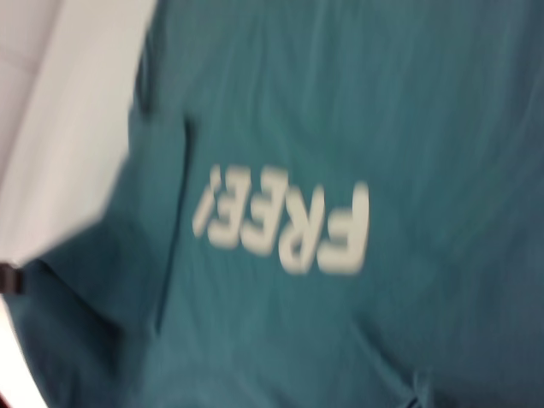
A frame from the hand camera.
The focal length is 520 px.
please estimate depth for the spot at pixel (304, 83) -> 389 mm or so.
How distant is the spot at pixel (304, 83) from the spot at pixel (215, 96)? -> Approximately 114 mm.
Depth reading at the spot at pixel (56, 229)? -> Approximately 653 mm.
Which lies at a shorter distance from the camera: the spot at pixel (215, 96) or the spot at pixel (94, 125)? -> The spot at pixel (215, 96) is closest.
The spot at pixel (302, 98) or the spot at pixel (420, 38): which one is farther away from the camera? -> It's the spot at pixel (302, 98).
